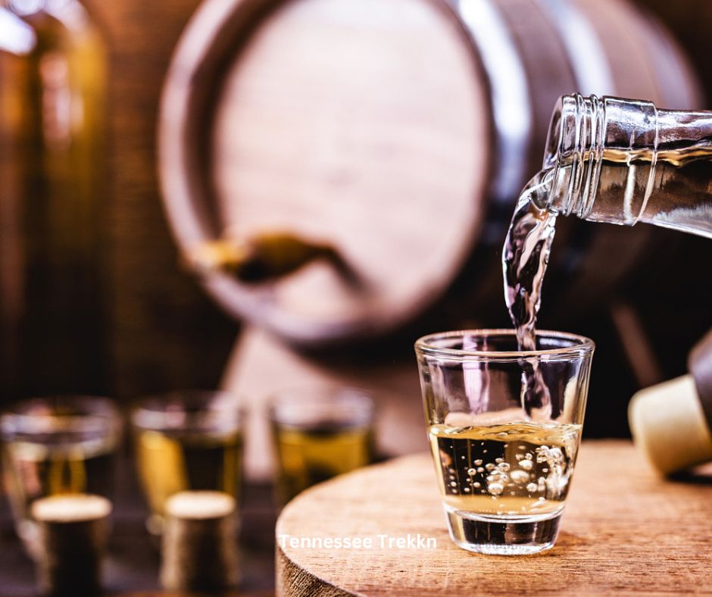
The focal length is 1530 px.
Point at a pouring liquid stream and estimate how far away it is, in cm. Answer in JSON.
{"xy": [529, 281], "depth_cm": 45.4}
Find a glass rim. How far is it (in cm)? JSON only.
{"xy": [504, 355], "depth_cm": 40.1}
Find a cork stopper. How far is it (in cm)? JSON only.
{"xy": [200, 542], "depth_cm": 57.7}
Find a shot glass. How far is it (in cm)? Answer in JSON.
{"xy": [504, 432], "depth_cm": 40.5}
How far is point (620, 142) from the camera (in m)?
0.412
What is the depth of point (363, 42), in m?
0.654
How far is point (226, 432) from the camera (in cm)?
63.6
